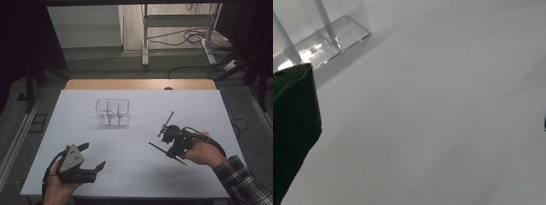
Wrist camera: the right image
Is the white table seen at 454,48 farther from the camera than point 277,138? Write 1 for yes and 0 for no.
1
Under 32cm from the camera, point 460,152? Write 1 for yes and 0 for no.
1
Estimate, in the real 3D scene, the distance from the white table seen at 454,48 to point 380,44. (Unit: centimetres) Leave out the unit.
8.1
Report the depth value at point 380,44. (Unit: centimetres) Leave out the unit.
30.9
